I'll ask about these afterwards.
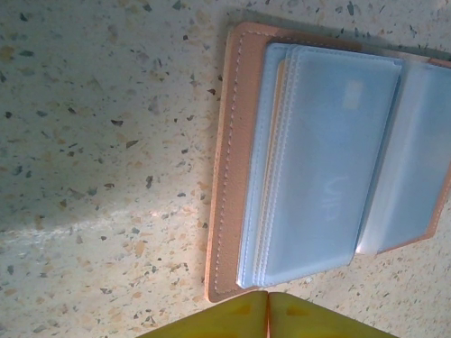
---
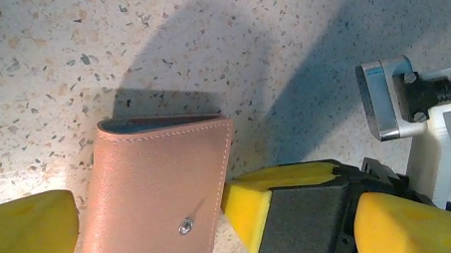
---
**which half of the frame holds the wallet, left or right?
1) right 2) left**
2) left

